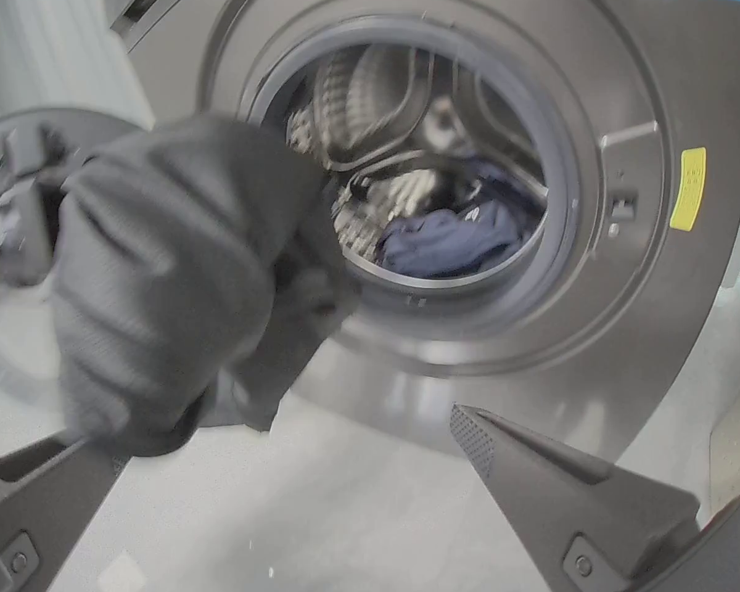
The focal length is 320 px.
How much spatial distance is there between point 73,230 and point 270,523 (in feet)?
1.909

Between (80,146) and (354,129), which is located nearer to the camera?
(80,146)

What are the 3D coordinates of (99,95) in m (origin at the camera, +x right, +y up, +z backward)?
(-1.211, 0.907, -0.944)

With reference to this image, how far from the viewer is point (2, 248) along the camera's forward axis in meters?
0.101

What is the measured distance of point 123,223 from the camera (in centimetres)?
9.7

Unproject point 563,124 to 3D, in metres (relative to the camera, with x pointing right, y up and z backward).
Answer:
(0.134, 0.106, -0.184)

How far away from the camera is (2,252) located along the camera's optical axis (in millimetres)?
101

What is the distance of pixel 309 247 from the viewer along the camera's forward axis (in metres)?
0.195

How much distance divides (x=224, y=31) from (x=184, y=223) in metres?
0.245

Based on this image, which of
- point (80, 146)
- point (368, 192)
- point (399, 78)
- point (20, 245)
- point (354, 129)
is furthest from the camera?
point (368, 192)

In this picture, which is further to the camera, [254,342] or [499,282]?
[499,282]

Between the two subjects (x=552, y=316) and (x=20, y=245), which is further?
(x=552, y=316)

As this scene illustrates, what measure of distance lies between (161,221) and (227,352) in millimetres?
62

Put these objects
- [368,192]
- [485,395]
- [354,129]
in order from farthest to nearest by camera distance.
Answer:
[368,192] > [354,129] > [485,395]

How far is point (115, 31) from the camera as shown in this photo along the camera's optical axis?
228mm

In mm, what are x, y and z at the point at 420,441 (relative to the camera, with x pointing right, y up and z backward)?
(94, -254, -556)

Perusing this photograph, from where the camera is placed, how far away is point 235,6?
7.52 inches

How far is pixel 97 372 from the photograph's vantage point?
0.301 feet

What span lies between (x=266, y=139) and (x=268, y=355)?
0.436 ft

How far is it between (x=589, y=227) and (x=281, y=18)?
29.5cm

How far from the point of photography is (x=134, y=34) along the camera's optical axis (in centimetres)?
23.4

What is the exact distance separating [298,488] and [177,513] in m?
0.250

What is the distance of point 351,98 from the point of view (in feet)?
1.725
